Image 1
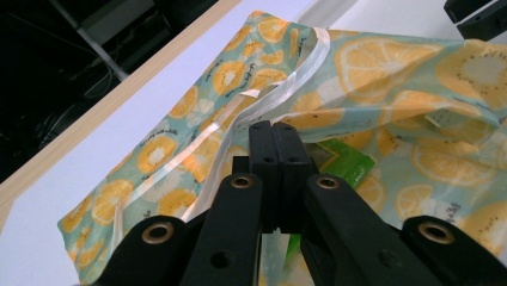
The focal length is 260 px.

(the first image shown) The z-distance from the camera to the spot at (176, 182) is 253 mm.
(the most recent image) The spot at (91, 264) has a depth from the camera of 239 mm.
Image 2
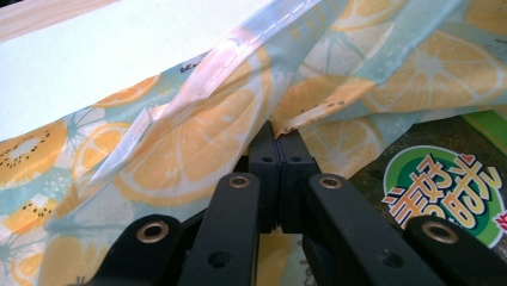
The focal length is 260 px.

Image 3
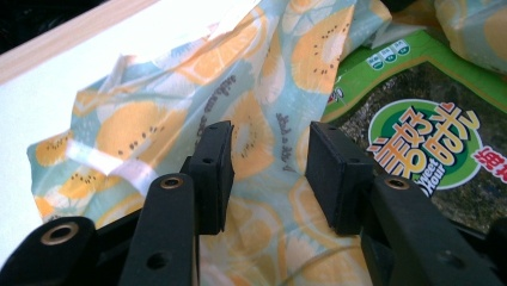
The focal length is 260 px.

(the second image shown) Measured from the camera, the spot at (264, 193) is 84 mm away.
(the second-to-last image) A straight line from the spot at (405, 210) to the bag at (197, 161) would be 91 mm long.
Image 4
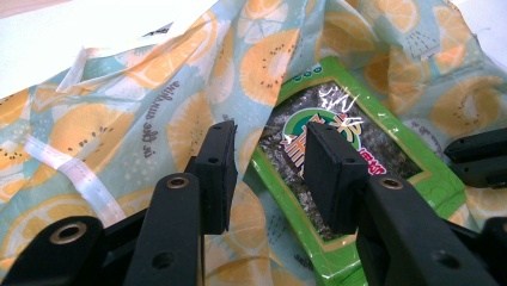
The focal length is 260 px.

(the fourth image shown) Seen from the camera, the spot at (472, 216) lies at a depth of 153 mm.
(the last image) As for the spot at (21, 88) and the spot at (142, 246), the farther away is the spot at (21, 88).
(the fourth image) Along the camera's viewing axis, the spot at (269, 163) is 151 mm out.
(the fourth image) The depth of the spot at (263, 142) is 160 mm.
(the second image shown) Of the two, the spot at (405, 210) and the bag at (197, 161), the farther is the spot at (405, 210).
